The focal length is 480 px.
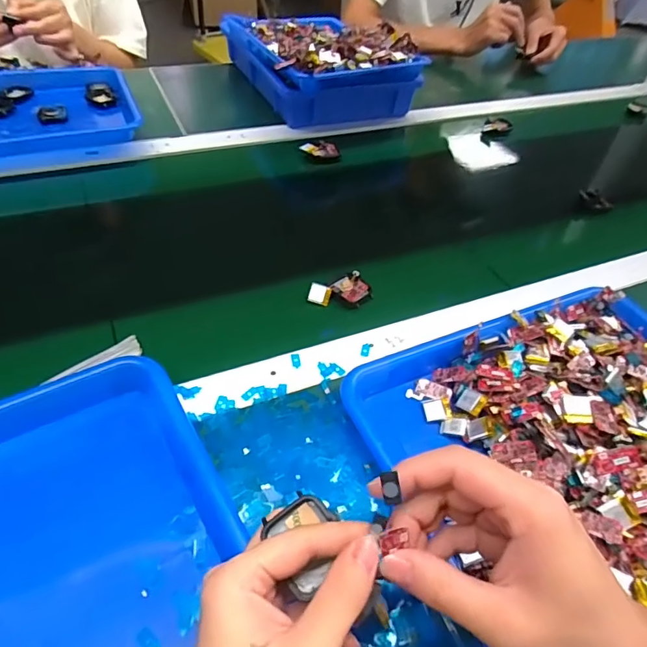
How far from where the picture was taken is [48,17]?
69.8 cm

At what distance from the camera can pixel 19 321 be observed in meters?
1.75

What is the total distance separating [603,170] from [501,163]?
39.2cm

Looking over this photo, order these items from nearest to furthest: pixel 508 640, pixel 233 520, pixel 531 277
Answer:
pixel 508 640 → pixel 233 520 → pixel 531 277

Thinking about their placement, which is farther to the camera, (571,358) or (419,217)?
(419,217)

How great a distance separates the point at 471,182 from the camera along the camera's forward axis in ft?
5.28

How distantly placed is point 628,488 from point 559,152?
47.24 inches

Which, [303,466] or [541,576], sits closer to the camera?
[541,576]

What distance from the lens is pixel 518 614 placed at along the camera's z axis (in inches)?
8.00

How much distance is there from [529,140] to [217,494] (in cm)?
138.2

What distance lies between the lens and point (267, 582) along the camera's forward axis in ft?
0.72

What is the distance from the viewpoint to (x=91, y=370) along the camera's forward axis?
0.37 meters

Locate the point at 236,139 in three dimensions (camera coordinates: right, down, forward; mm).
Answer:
(-130, -273, 708)

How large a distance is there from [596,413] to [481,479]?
18.8cm

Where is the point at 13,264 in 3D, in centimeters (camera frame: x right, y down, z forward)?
(-107.3, -20.6, 165.0)

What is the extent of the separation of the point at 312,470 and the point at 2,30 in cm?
77.0

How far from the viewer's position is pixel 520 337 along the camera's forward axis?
0.44m

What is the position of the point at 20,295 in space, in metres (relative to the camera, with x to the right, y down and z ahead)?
(-1.069, -0.097, 1.680)

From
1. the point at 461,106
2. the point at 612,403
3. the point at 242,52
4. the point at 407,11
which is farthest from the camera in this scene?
the point at 407,11

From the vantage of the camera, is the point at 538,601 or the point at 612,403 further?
the point at 612,403

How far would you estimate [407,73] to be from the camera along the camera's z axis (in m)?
0.73

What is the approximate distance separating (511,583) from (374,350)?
25.9 cm

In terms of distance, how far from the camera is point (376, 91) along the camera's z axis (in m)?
0.73
